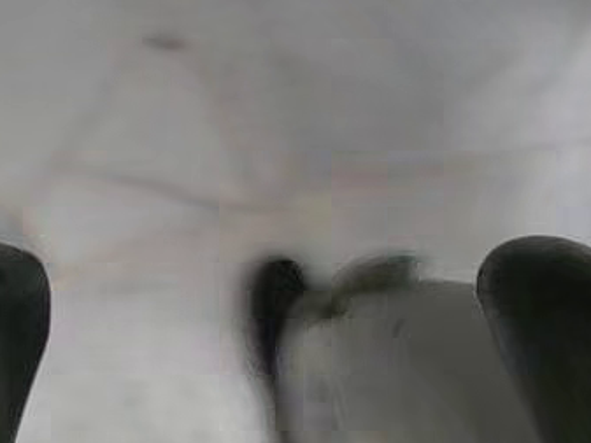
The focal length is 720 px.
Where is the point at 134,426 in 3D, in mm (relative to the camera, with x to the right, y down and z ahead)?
(-146, 186, 631)

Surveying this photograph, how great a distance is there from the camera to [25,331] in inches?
3.43

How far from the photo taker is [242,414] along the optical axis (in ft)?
2.104

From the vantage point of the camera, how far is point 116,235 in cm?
61.3

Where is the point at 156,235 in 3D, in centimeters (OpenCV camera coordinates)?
(-12.2, 1.2, 61.8)

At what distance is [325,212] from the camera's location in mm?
633

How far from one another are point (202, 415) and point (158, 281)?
0.426 ft

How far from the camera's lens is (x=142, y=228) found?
61.5cm

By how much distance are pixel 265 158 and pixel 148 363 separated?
0.690ft

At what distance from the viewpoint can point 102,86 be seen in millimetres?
600

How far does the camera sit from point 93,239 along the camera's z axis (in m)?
0.611

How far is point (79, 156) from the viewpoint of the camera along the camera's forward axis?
603 millimetres

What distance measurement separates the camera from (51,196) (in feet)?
1.981

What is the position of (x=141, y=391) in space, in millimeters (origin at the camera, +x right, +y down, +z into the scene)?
(-139, 153, 628)

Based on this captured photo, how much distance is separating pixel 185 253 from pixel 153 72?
158mm
